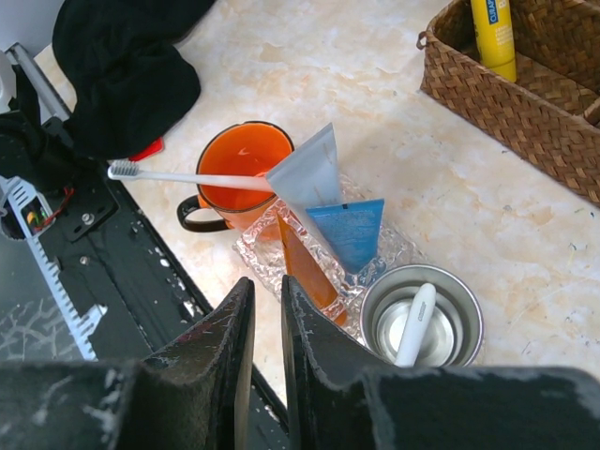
[request] If the orange mug at [249, 147] gets picked up only if it is not closer to the camera than the blue tube at [349, 220], does the orange mug at [249, 147] get picked up?
[reply] yes
[request] Moving straight at a fixed speed, which of the blue tube at [349, 220] or the orange mug at [249, 147] would take the camera fewer seconds to touch?
[reply] the blue tube
[request] Along the image's horizontal, which way should someone push the orange mug at [249, 147] to move it toward the white toothbrush at [122, 171], left or right?
[reply] left
[request] To shrink the gap between the white toothbrush at [122, 171] and the blue tube at [349, 220], which way in the picture should the white toothbrush at [122, 171] be slid, right or left?
[reply] right
[request] An arrow drawn on the photo from the orange mug at [249, 147] to the blue tube at [349, 220] points which way horizontally, right or left?
[reply] right
